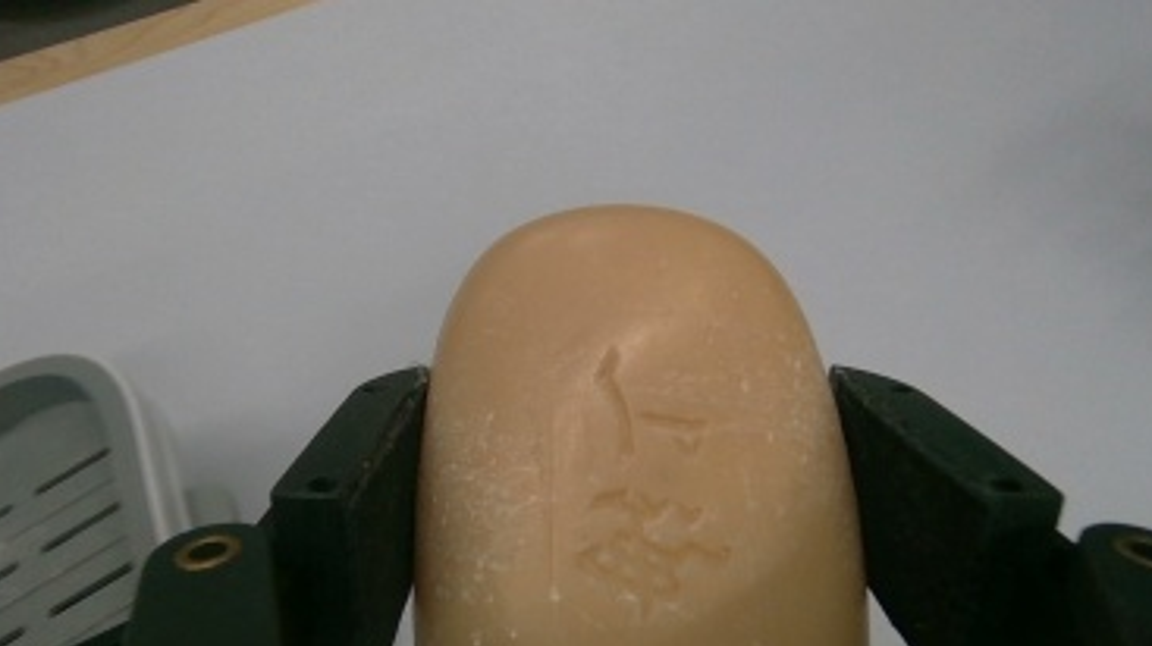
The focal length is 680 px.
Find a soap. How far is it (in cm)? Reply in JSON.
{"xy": [641, 597], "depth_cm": 6.9}
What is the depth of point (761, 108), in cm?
30.5
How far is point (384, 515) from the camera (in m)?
0.075
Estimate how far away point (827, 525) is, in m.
0.077
